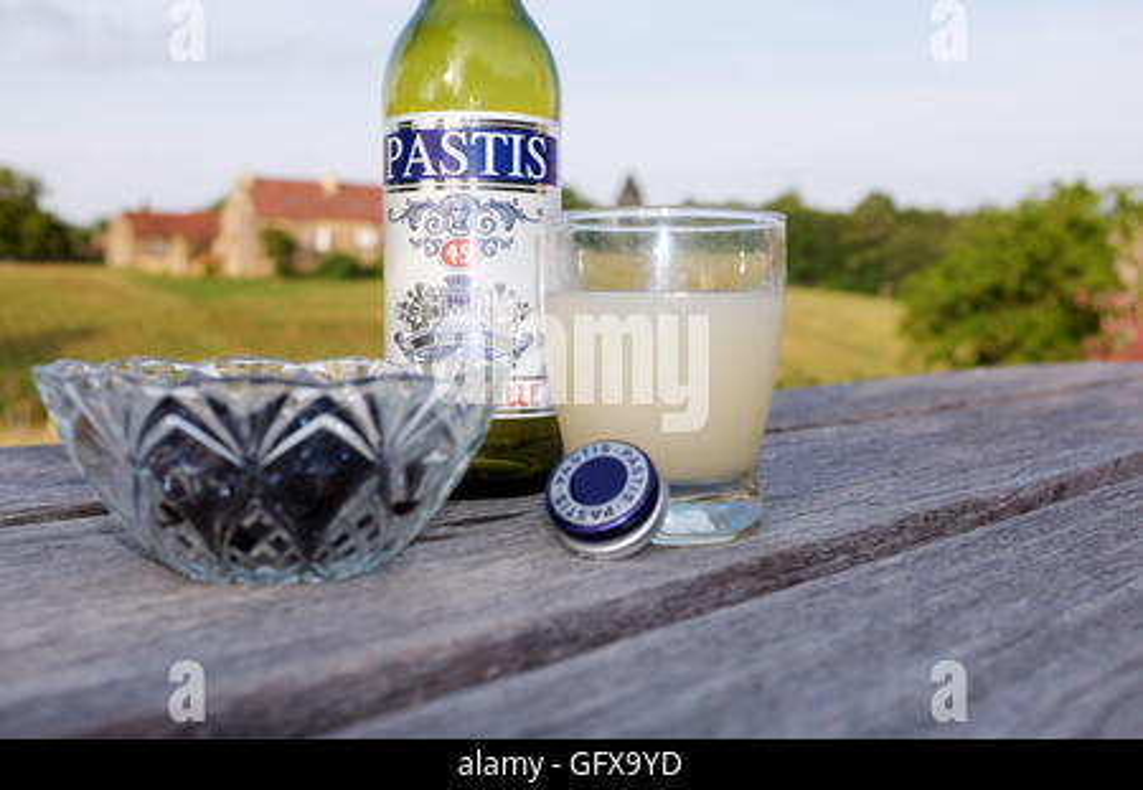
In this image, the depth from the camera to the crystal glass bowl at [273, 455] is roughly 43.2 centimetres.
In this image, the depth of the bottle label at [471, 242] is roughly 53.8 centimetres.
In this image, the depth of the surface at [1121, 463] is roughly 59.1 centimetres.
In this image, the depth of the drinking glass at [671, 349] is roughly 50.1 centimetres.
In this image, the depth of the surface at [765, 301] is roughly 50.8 centimetres.
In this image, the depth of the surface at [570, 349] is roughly 51.4 centimetres.
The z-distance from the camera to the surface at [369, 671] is 38.5 centimetres.
